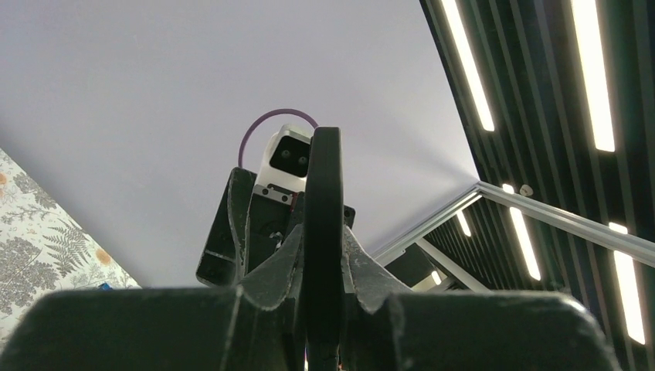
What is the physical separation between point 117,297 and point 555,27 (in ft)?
7.825

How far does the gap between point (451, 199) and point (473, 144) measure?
7.949ft

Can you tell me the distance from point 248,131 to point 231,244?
540 mm

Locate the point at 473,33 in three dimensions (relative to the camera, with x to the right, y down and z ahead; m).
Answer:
(1.038, -1.119, 2.374)

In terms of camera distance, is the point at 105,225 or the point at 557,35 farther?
the point at 557,35

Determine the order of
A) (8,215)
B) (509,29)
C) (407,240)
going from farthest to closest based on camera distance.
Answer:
(509,29) → (407,240) → (8,215)

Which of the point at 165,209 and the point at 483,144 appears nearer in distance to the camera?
the point at 165,209

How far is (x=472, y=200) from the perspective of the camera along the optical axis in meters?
1.018

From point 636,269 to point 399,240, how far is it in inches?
93.64

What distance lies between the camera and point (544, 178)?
2.564 metres

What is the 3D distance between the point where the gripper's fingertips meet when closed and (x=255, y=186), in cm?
18.4

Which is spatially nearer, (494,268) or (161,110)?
(161,110)

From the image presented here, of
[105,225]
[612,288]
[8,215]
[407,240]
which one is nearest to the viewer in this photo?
[8,215]

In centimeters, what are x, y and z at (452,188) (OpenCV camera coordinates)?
(36.8, -0.2, 99.1)

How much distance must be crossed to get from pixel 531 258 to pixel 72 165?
12.151 ft

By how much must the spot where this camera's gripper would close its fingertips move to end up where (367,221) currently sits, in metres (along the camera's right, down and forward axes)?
(0.110, 0.073, 0.794)

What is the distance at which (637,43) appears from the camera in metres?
1.514

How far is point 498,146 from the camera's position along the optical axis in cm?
284.3

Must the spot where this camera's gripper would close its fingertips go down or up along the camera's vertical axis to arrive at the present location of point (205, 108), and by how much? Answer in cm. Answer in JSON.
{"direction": "up", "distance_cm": 20.1}

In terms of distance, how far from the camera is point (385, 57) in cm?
81.6

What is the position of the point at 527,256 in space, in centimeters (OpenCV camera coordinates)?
(199.2, 68.1, 330.1)

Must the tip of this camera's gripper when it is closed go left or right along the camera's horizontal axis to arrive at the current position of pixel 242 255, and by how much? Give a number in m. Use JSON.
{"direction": "left", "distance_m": 0.065}

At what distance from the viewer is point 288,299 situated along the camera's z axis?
0.226 ft

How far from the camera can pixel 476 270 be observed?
4.351m

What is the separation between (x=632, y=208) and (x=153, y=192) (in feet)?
8.333

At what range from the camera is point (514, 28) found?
2.078 m

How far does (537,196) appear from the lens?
8.996 ft
